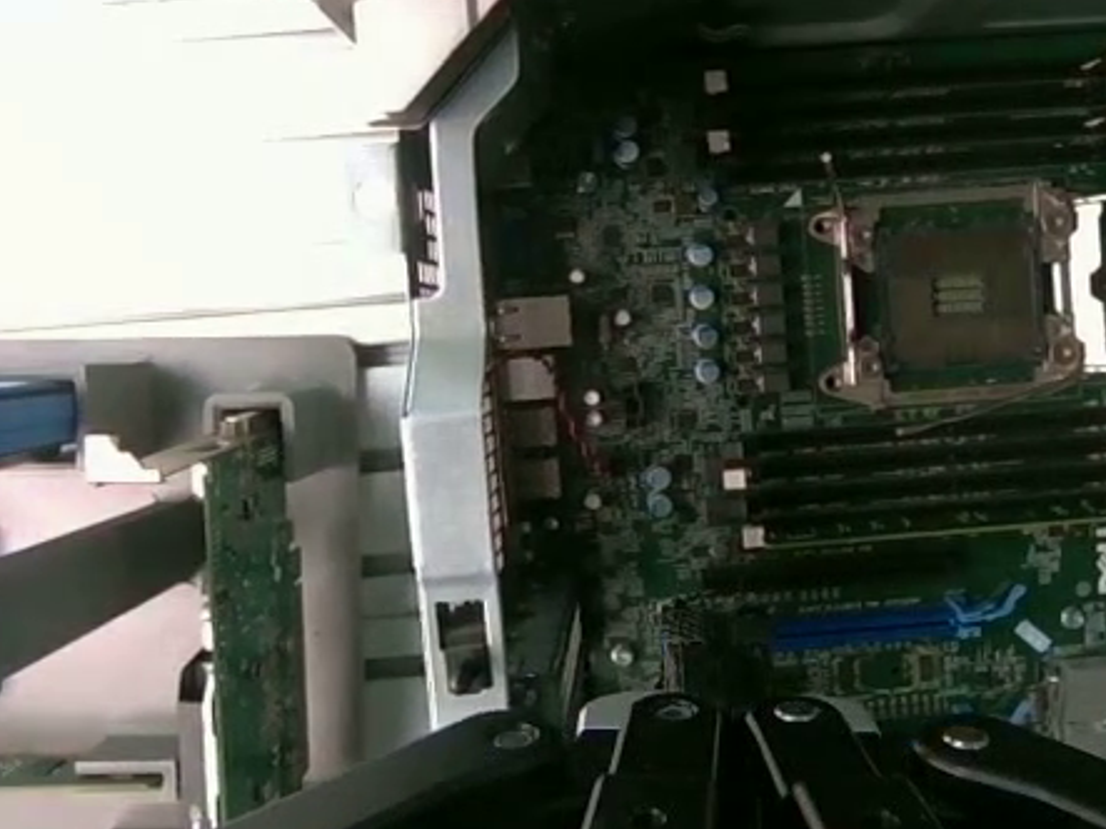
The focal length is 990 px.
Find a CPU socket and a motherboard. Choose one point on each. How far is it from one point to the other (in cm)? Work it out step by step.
CPU socket: pixel (947, 278), depth: about 35.0 cm
Motherboard: pixel (920, 365), depth: about 35.1 cm
Offset across the image: about 3.3 cm
Depth offset = 35.1 - 35.0 = 0.1 cm
Straight-line distance = sqrt(offset across the image^2 + depth offset^2) = sqrt(3.3^2 + 0.1^2) = 3.3 cm
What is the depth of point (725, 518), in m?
0.349
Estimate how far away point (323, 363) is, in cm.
36.5
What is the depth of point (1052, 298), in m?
0.348
